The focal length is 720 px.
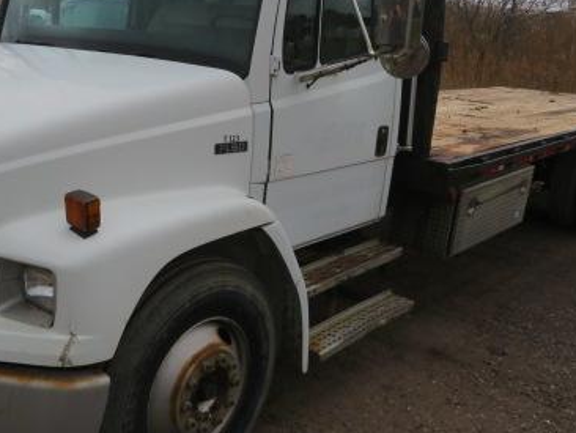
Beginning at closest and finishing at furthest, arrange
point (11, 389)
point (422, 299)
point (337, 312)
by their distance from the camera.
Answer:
point (11, 389), point (337, 312), point (422, 299)

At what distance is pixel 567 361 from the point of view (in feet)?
14.5

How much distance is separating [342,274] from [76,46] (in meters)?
1.67

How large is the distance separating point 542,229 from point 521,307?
2276 millimetres

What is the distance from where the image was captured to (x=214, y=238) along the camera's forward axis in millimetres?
2621

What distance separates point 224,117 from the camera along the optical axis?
2804mm

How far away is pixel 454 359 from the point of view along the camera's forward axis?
4.28m

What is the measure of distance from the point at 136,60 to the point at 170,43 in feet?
0.54

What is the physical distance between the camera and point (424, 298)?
5.18 metres

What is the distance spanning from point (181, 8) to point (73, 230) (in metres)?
1.24

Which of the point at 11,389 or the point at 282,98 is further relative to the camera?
the point at 282,98

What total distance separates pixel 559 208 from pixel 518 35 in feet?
25.5

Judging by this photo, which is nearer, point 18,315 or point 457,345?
point 18,315

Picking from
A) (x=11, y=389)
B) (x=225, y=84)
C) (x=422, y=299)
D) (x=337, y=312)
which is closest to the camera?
(x=11, y=389)

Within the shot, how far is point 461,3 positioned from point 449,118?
10336 millimetres

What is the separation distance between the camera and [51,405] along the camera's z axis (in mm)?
2196

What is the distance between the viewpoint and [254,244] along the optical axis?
9.91ft

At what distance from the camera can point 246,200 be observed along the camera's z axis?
281cm

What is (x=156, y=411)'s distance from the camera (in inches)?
103

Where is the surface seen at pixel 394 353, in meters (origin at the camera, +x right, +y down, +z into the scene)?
(0.61, 0.79, 4.28)

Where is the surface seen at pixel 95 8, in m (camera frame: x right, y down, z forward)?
(-0.88, -0.95, 3.23)

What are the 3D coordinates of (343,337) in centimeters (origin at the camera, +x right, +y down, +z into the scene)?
(26, 56, 342)

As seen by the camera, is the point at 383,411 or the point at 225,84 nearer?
the point at 225,84
